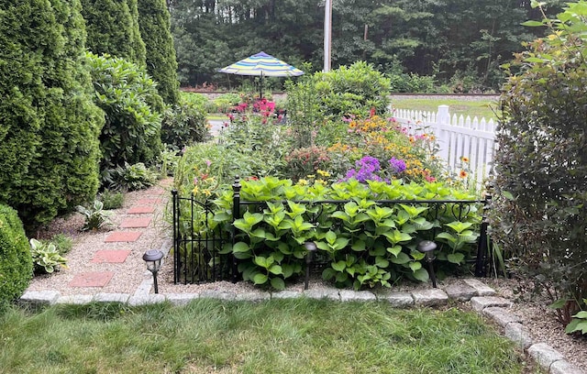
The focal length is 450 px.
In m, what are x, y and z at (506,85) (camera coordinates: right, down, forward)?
(1.13, -0.54, 2.38)

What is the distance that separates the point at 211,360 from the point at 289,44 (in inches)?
1121

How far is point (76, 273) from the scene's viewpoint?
3238 millimetres

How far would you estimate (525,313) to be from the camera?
263 cm

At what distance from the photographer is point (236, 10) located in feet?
99.5

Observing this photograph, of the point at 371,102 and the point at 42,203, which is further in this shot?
the point at 371,102

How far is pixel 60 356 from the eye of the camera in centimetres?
221

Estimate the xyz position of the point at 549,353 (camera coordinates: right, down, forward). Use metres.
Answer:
(1.25, 0.81, 2.19)

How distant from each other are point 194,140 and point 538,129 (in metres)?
6.50

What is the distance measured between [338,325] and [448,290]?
34.0 inches

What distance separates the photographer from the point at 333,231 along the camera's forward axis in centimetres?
305

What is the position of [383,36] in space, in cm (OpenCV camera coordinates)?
(600, -1002, 2966)

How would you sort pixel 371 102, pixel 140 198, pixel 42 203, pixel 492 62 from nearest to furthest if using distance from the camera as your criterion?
pixel 42 203 → pixel 140 198 → pixel 371 102 → pixel 492 62

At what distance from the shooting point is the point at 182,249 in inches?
128

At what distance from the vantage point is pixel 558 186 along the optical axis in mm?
2234

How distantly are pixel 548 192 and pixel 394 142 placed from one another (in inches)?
118

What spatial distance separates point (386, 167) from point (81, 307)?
2996mm

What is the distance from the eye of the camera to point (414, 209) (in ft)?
9.73

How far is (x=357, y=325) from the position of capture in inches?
99.3

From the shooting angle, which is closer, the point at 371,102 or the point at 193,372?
the point at 193,372

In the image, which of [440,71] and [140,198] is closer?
[140,198]

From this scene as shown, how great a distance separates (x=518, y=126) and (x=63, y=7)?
11.7 ft

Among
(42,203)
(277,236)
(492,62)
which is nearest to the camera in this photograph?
(277,236)
